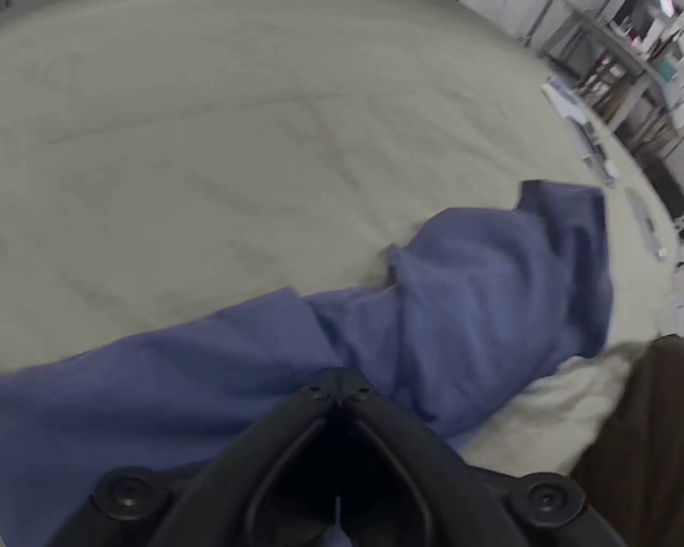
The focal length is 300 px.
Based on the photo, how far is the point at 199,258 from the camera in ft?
0.49

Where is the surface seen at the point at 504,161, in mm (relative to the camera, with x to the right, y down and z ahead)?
(171, -113, 273)

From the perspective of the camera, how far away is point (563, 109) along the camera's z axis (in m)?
0.44

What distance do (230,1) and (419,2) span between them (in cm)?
53.6

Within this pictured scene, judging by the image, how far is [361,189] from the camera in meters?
0.20

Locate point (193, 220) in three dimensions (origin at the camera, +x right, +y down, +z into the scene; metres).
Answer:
(-0.083, -0.028, 0.154)

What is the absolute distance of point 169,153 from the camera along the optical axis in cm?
16.4

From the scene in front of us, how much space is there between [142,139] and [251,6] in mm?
300

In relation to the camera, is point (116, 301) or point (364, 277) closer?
point (116, 301)

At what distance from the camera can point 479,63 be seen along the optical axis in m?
0.40

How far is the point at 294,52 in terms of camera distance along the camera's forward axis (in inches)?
9.84

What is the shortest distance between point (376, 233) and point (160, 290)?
0.427 feet

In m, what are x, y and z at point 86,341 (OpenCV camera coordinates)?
(-0.124, 0.037, 0.112)

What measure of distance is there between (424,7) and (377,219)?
71.0 cm

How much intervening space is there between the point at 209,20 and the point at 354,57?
185 mm

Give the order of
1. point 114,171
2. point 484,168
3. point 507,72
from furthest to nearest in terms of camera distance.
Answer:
point 507,72 → point 484,168 → point 114,171

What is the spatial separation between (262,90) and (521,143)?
11.91 inches

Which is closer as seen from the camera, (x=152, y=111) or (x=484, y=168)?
(x=152, y=111)

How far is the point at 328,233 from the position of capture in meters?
0.18

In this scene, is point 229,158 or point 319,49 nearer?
point 229,158

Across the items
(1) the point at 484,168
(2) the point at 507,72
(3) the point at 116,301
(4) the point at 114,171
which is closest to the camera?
(3) the point at 116,301

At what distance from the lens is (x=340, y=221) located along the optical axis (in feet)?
0.61

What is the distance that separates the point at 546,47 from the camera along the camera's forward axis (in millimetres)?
1103
